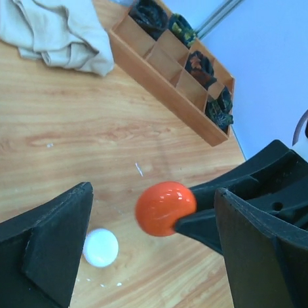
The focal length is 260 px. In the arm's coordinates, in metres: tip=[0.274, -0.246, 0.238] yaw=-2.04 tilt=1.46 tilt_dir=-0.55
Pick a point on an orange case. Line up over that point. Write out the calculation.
Orange case: at (165, 208)
Where the gripper would land: (37, 253)
Error right in the picture ≈ 0.036 m
Error up in the picture ≈ 0.008 m
Picture right, in the arm's axes = (cos(yaw), sin(yaw)) = (cos(-2.04), sin(-2.04)) = (-0.452, -0.892)
Picture up, in the arm's axes = (-sin(yaw), cos(yaw)) = (0.892, -0.452)
Move = error right * picture right + error up * picture up = 0.036 * (-0.452, -0.892) + 0.008 * (0.892, -0.452) = (-0.009, -0.036) m
Goal = tip + move = (0.274, -0.246) + (-0.009, -0.036) = (0.265, -0.282) m
Distance to move = sqrt((-0.009)^2 + (-0.036)^2) = 0.037 m
Lined up to begin with (within 0.02 m)? 0.037 >= 0.02, so no
